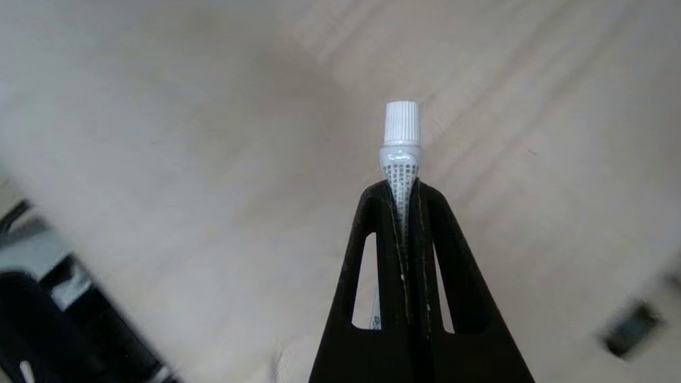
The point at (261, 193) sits 161 millimeters from the camera.
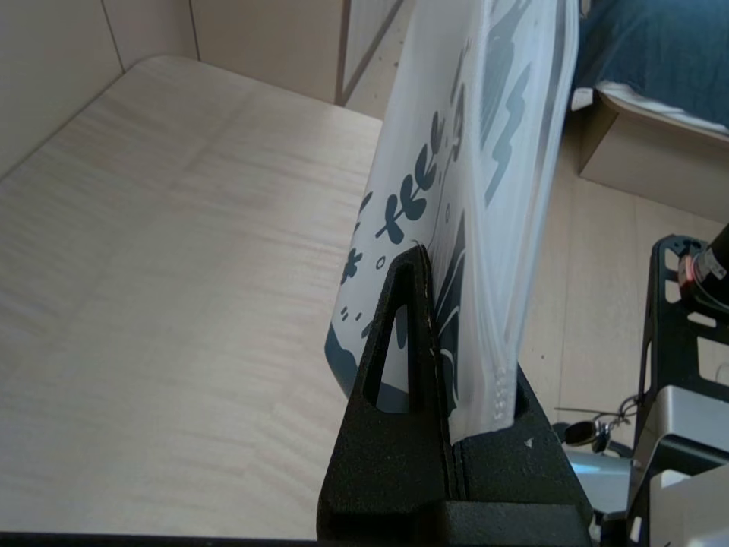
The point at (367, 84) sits 1749 millimeters from the camera.
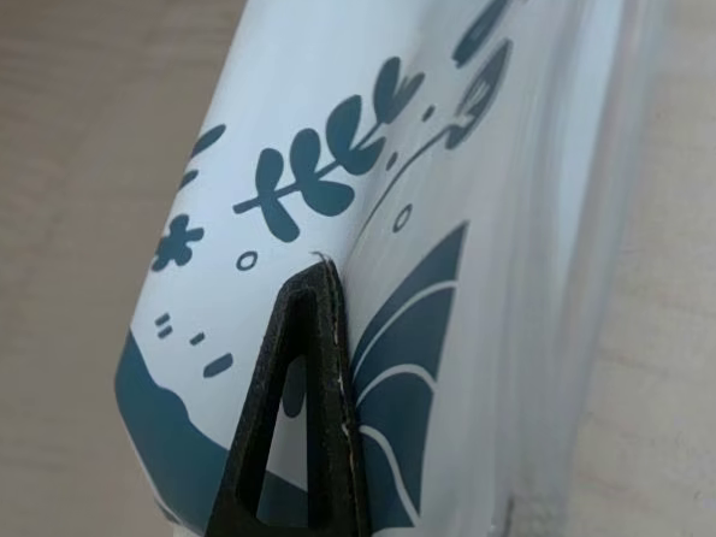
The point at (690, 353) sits 203 millimeters from the camera.
